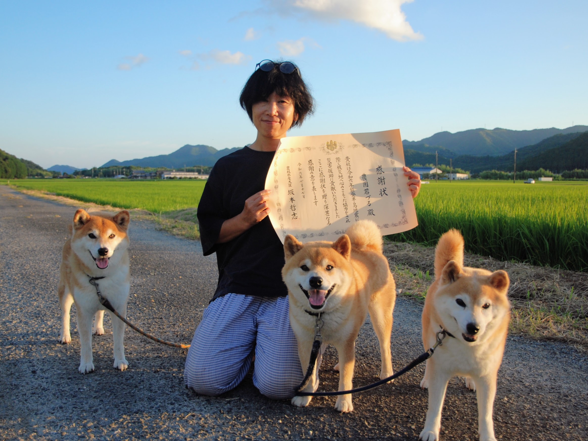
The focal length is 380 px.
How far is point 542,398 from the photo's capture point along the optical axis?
2.68m

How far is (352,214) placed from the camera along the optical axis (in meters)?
3.31

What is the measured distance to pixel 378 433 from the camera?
7.58 ft

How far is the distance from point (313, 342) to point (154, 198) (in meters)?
22.8

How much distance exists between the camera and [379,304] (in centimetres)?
306

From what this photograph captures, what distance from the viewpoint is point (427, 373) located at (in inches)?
93.7

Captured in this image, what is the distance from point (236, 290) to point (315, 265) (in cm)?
108

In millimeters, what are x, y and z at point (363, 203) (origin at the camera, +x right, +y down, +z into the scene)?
(606, -146, 3297)

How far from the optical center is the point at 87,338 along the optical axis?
124 inches

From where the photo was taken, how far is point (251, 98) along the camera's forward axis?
3.49m

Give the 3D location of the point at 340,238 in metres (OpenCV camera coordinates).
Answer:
(0.33, 0.13, 2.63)

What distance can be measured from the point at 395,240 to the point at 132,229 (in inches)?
313

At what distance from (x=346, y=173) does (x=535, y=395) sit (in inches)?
86.1

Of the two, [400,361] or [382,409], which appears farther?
[400,361]

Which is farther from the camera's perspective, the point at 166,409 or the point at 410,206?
the point at 410,206

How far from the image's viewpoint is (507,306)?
2.15m

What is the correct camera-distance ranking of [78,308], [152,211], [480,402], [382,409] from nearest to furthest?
1. [480,402]
2. [382,409]
3. [78,308]
4. [152,211]

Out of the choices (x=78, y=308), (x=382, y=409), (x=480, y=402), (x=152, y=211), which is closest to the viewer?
(x=480, y=402)

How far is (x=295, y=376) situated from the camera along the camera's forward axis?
9.02 ft

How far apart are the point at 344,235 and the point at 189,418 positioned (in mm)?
1592

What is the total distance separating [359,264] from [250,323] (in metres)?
1.06

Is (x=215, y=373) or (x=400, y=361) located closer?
(x=215, y=373)

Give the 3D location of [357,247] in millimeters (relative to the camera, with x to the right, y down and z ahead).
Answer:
(529, 224, 3138)
